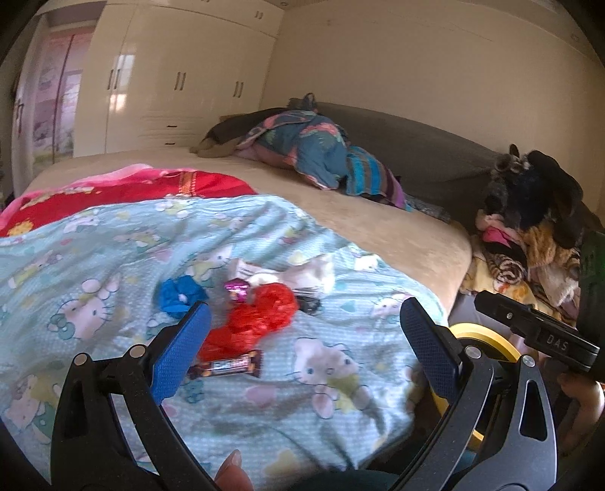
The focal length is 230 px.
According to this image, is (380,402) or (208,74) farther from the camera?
(208,74)

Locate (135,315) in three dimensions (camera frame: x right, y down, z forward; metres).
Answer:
(-0.194, 0.087, 0.211)

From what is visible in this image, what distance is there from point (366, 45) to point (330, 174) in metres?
1.807

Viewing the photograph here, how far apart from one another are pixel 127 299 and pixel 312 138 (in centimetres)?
106.0

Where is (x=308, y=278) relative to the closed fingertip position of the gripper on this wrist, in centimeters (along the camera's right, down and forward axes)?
(0.9, 2.0, 20.2)

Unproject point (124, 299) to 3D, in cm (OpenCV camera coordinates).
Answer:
(-22.3, 7.4, 22.3)

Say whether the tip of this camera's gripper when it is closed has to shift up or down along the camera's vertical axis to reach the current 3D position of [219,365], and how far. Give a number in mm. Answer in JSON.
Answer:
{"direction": "down", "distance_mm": 87}

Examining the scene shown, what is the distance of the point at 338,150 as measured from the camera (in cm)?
113.3

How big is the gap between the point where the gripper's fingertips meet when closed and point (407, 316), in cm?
5.9

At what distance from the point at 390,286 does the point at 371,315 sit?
0.095m

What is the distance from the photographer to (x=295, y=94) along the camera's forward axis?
240.8 cm

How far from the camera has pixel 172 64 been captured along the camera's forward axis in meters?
1.707

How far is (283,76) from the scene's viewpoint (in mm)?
2464

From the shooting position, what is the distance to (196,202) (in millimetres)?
543

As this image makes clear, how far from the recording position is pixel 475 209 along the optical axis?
1.247m

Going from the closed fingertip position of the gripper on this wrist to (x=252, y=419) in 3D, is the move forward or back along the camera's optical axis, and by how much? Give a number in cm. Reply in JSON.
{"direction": "forward", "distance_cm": 3.2}

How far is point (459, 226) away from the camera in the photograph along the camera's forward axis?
4.109ft

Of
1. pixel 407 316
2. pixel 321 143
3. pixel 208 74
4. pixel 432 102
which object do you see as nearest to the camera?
pixel 407 316

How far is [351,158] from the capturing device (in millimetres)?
1256

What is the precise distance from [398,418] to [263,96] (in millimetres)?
3431

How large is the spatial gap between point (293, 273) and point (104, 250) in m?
0.335

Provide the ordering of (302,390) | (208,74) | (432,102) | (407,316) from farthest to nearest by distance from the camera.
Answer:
(208,74)
(432,102)
(302,390)
(407,316)

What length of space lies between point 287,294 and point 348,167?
1.081 m

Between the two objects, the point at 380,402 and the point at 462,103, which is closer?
the point at 380,402

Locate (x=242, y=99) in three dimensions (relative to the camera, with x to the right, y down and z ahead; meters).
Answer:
(-0.785, -1.865, 2.594)

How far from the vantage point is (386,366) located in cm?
25.7

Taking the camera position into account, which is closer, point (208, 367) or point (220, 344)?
point (208, 367)
